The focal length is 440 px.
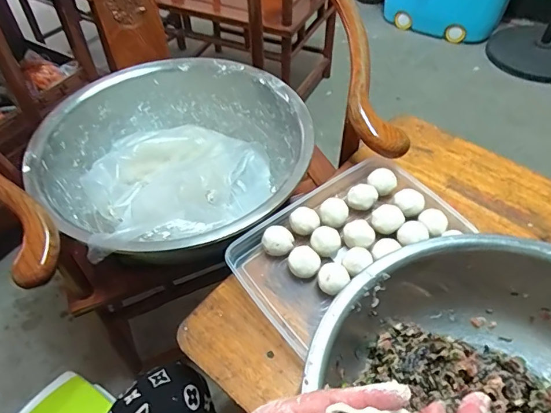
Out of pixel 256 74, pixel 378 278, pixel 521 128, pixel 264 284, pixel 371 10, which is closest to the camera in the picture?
pixel 378 278

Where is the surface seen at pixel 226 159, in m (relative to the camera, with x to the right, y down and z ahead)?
(-0.091, -0.084, 0.794)

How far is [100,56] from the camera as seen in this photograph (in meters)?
1.971

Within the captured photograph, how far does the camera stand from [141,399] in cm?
55.8

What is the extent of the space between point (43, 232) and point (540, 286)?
61.5 centimetres

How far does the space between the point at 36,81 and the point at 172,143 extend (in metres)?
0.633

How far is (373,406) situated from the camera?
24.7 centimetres

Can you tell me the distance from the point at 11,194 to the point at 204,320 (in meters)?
0.304

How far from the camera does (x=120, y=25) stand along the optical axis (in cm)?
89.4

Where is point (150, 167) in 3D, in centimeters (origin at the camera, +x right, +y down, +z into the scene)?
(-23.6, -7.2, 81.2)

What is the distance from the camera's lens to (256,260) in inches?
25.19

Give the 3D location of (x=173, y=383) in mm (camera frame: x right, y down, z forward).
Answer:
(-144, 248, 587)

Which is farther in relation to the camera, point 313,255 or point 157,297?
point 157,297

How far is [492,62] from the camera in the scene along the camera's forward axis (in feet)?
5.917

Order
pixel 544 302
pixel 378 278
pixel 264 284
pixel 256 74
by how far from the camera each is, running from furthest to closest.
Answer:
1. pixel 256 74
2. pixel 264 284
3. pixel 544 302
4. pixel 378 278

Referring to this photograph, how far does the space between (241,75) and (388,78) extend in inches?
38.45

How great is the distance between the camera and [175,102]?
37.75 inches

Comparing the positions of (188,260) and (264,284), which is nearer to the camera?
(264,284)

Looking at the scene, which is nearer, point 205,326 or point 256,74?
point 205,326

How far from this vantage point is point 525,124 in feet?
4.962

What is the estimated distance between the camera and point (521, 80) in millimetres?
1681

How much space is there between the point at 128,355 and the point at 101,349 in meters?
0.072

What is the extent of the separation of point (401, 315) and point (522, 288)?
0.139 metres
